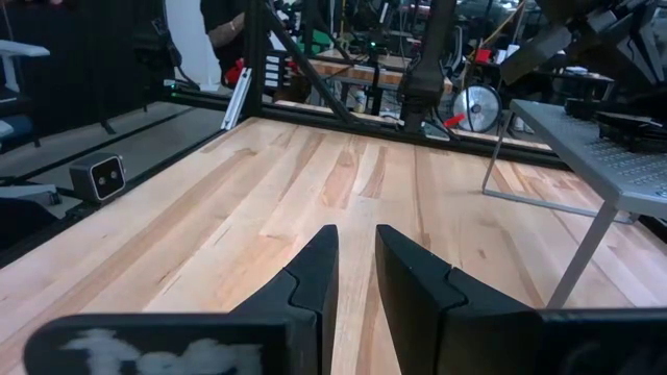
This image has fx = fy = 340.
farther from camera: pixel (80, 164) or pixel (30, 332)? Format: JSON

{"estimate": "pixel (80, 164)"}

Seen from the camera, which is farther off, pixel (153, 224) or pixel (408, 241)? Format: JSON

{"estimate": "pixel (153, 224)"}

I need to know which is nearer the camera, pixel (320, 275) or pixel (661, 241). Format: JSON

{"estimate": "pixel (320, 275)"}

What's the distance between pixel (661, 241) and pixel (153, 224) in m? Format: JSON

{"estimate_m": 0.673}

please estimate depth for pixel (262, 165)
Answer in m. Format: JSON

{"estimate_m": 0.554}

